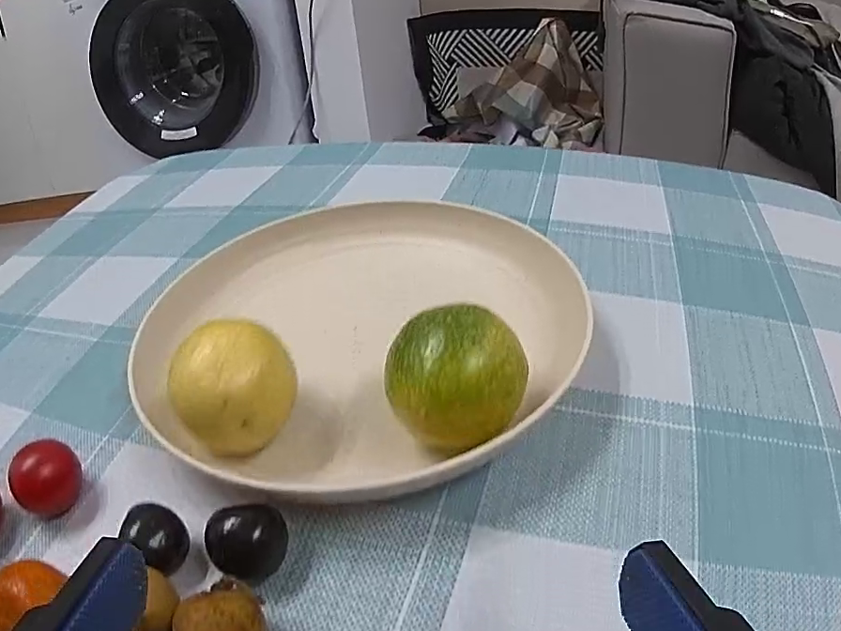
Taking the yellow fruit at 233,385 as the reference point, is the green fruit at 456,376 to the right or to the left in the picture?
Right.
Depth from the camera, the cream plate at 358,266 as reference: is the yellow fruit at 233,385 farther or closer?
Closer.
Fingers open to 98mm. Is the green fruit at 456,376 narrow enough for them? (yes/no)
Yes.
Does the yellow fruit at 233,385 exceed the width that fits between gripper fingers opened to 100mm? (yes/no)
No.
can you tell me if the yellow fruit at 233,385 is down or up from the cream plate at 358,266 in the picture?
Down.
